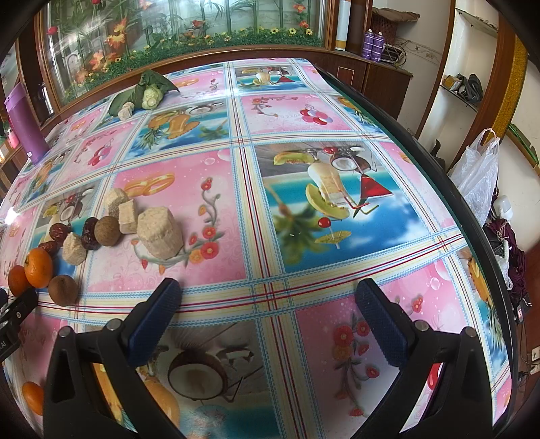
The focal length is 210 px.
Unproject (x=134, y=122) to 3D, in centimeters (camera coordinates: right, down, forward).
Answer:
(-20.4, -15.4, 24.3)

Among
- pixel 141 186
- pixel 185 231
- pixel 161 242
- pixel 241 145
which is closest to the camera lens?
pixel 161 242

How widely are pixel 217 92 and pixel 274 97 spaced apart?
0.326 feet

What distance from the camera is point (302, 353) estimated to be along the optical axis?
0.090 meters

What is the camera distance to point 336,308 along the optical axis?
103 mm

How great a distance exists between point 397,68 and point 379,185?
4.611ft

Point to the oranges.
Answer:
[39, 267]

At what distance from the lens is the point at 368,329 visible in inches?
3.73

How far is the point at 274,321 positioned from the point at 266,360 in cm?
2.2

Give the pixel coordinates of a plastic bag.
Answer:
(478, 176)

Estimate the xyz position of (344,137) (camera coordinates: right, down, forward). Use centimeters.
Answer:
(8.4, -9.3, 20.2)

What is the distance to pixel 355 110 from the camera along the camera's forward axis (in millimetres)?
253

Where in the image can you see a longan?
[63, 289]

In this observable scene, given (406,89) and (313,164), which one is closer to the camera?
(313,164)

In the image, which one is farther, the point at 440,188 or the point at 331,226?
the point at 440,188

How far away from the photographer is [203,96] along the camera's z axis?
280mm

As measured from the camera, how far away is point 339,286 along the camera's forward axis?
111 millimetres

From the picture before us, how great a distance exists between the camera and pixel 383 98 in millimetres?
1025

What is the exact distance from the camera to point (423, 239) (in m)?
0.128

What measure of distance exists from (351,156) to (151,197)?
18.3 centimetres
